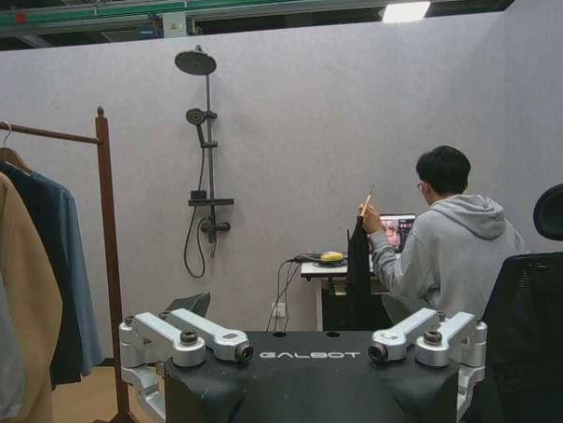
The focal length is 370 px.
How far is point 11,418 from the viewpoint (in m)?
0.895

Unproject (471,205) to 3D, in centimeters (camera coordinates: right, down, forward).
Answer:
(66.9, -2.1, 128.5)

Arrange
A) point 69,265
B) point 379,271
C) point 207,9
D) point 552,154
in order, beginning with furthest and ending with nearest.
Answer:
point 207,9 > point 552,154 > point 379,271 > point 69,265

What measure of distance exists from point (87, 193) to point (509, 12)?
2.841 metres

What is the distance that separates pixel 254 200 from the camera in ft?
7.773

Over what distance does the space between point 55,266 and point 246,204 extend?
1.378 meters

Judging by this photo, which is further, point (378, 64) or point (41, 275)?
point (378, 64)

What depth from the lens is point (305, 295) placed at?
2.352 metres

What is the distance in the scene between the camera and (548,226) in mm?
946

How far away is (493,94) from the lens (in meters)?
2.202

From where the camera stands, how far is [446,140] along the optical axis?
223.2cm

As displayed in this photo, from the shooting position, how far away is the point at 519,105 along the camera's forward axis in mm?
2049

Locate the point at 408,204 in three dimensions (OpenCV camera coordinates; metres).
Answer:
(0.794, -0.043, 2.277)

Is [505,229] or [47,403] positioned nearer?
[47,403]

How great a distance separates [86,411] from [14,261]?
1449 millimetres

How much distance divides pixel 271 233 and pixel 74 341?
55.23 inches

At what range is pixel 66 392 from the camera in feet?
7.190
